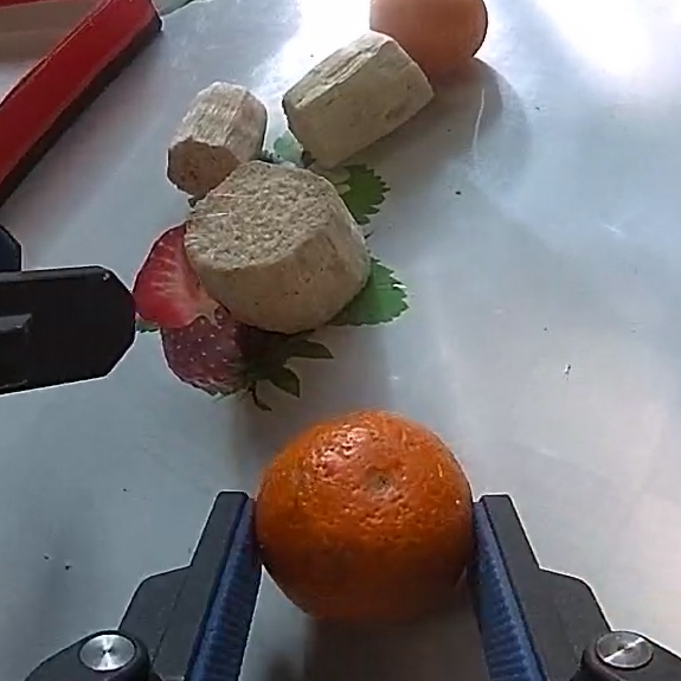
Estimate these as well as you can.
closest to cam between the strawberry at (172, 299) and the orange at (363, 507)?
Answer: the orange
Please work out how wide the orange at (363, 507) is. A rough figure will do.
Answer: 3 centimeters
